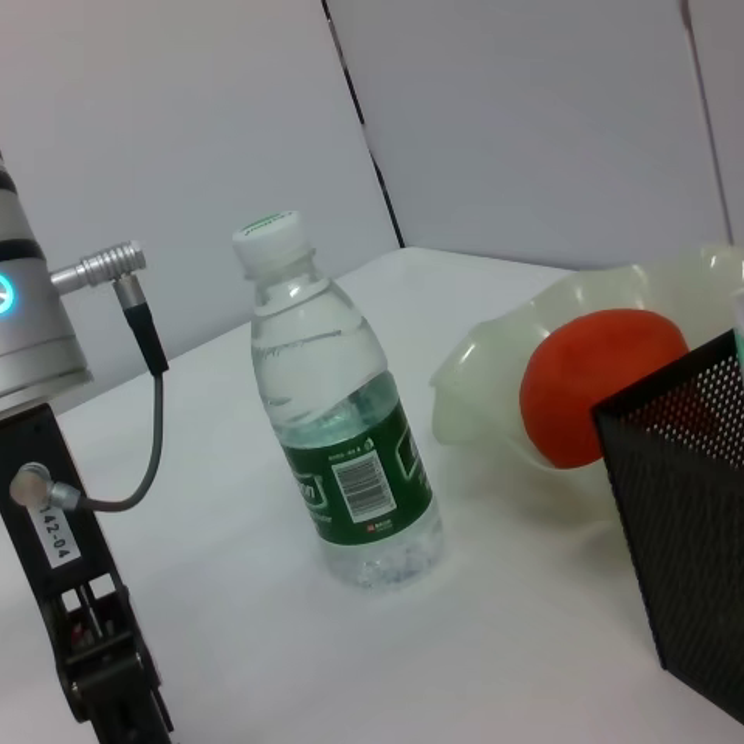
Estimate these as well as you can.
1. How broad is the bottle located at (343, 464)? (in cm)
5.7 centimeters
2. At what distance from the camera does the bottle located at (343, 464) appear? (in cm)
41.1 centimeters
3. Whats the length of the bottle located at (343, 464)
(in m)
0.178 meters
